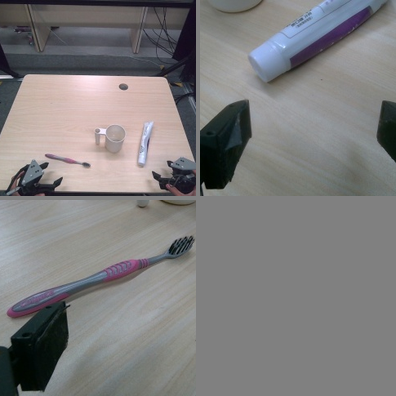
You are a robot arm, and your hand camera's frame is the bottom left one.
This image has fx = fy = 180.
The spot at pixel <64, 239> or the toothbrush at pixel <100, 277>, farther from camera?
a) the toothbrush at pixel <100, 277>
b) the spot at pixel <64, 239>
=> b
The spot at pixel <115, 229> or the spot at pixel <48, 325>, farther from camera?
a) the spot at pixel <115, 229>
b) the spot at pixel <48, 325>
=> a
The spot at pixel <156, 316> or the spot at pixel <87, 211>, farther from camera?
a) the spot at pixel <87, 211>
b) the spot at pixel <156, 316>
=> a
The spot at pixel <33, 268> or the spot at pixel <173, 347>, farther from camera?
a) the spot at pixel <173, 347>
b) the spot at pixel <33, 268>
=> b
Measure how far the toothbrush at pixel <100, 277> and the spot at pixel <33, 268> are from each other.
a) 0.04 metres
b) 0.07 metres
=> b
